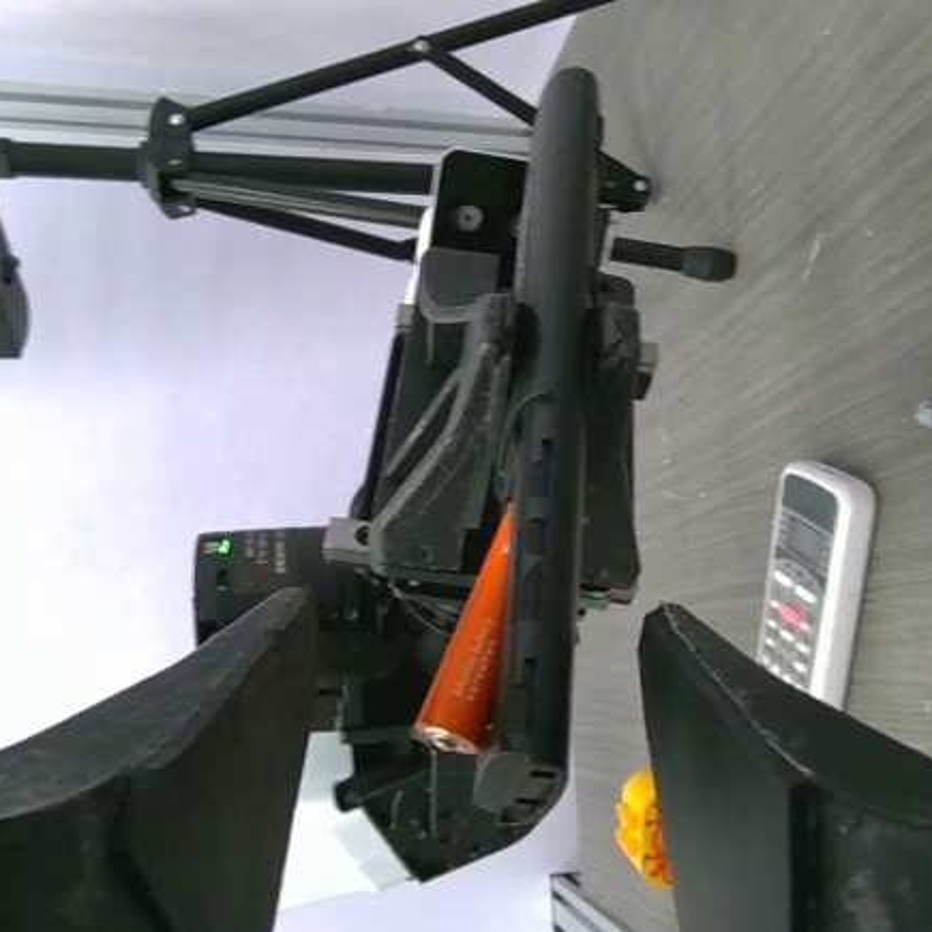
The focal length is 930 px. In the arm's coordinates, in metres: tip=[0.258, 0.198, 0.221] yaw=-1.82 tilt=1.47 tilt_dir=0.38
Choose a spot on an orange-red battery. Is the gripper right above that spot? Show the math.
Orange-red battery: pixel (461, 695)
Spot straight below the gripper: (477, 622)
Gap right in the image: about 0.012 m
Gap up in the image: about -0.009 m
Image right, in the arm's axes = (cos(yaw), sin(yaw)) = (cos(-1.82), sin(-1.82)) = (-0.247, -0.969)
Image up, in the arm's axes = (-sin(yaw), cos(yaw)) = (0.969, -0.247)
Move = gap right * image right + gap up * image up = 0.012 * (-0.247, -0.969) + (-0.009) * (0.969, -0.247) = (-0.012, -0.009) m
New position = tip + move = (0.258, 0.198) + (-0.012, -0.009) = (0.246, 0.189) m
Length of the move = sqrt((-0.012)^2 + (-0.009)^2) = 0.015 m
Lined up (within 0.02 m)? 0.015 < 0.02, so yes
